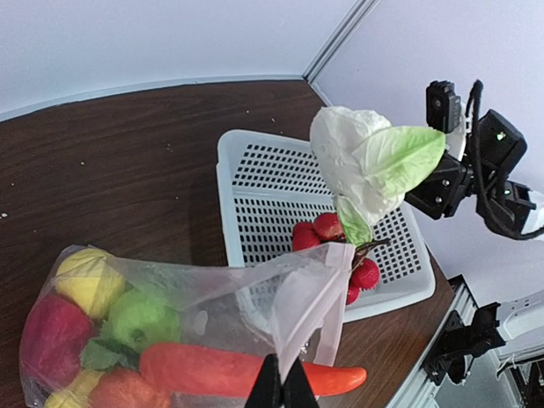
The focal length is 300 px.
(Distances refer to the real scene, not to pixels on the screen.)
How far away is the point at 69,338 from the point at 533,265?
2.834 ft

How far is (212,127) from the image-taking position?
0.521 m

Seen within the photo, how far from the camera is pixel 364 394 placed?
0.383 meters

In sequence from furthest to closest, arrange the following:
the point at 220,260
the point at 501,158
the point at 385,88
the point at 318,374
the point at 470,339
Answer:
1. the point at 385,88
2. the point at 470,339
3. the point at 220,260
4. the point at 501,158
5. the point at 318,374

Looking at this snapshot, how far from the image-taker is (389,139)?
216mm

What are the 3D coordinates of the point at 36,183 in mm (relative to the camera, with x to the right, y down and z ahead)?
(-326, -31, 321)

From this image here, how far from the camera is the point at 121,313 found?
0.777ft

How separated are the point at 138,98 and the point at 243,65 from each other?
0.900ft

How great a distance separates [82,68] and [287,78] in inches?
20.54

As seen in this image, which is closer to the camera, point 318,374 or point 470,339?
point 318,374

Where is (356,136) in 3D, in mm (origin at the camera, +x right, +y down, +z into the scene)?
(69, -56, 233)

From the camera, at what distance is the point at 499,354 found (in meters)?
0.586

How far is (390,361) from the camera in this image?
436 millimetres

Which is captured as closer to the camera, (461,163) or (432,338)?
(461,163)

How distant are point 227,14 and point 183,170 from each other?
31.7cm

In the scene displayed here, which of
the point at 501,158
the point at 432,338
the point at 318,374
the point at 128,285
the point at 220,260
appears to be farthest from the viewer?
the point at 432,338

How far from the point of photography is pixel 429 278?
17.36 inches

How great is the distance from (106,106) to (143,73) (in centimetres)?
10.8

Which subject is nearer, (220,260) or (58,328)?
(58,328)

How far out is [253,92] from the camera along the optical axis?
2.084 ft

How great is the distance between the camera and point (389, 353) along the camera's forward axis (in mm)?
444

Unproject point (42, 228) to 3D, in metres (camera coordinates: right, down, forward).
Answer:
(-0.294, 0.028, 0.301)

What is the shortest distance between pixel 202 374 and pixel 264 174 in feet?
1.066
